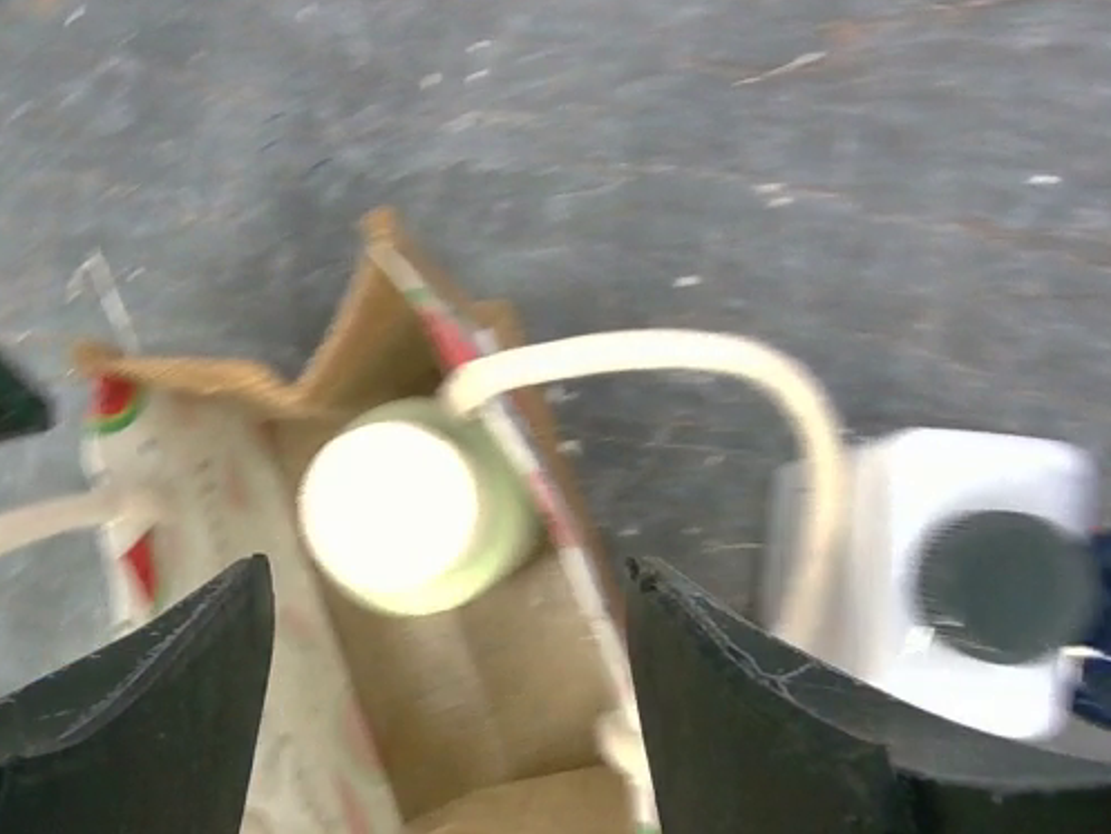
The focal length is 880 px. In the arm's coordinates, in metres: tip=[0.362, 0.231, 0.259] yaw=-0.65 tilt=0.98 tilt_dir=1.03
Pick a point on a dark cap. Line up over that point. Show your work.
Dark cap: pixel (962, 598)
Where the gripper would land: (537, 572)
Gap right in the image: about 0.108 m
Gap up in the image: about -0.003 m
Image right, in the arm's axes = (cos(yaw), sin(yaw)) = (cos(-0.65), sin(-0.65)) = (0.796, -0.605)
Image up, in the arm's axes = (-sin(yaw), cos(yaw)) = (0.605, 0.796)
Move = gap right * image right + gap up * image up = 0.108 * (0.796, -0.605) + (-0.003) * (0.605, 0.796) = (0.084, -0.068) m
Target = tip + move = (0.362, 0.231) + (0.084, -0.068) = (0.446, 0.163) m
Length of the move = sqrt(0.084^2 + (-0.068)^2) = 0.108 m
Already lined up (within 0.02 m)? 0.108 >= 0.02, so no
